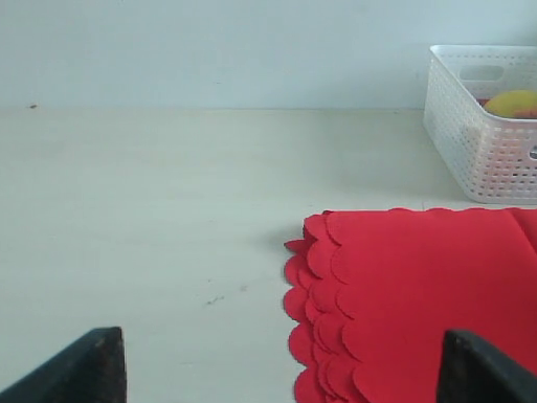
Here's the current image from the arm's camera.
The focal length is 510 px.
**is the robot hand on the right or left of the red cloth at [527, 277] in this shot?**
left

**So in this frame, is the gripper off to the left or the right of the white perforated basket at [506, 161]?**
left

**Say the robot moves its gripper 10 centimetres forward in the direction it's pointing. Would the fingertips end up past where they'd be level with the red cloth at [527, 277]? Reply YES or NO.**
NO

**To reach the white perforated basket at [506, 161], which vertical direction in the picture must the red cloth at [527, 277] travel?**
up

